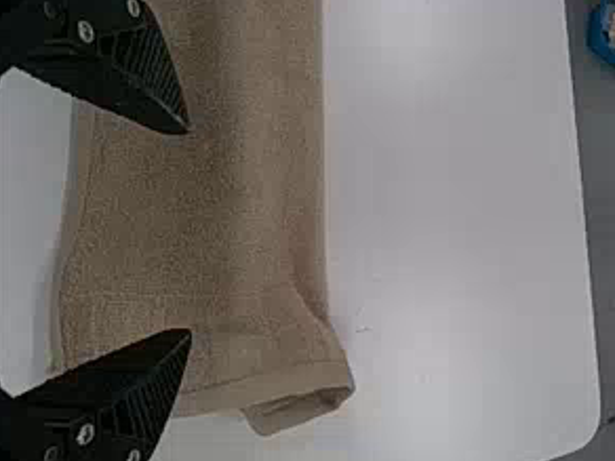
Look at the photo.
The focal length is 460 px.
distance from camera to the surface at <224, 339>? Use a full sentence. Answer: The distance between the lens and the surface at <224, 339> is 26 centimeters.
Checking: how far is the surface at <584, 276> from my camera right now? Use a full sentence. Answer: Measured from the camera, the surface at <584, 276> is 43 centimeters away.
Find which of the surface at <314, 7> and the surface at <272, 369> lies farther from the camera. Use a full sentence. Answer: Of the surface at <314, 7> and the surface at <272, 369>, the one sitting further away is the surface at <314, 7>.
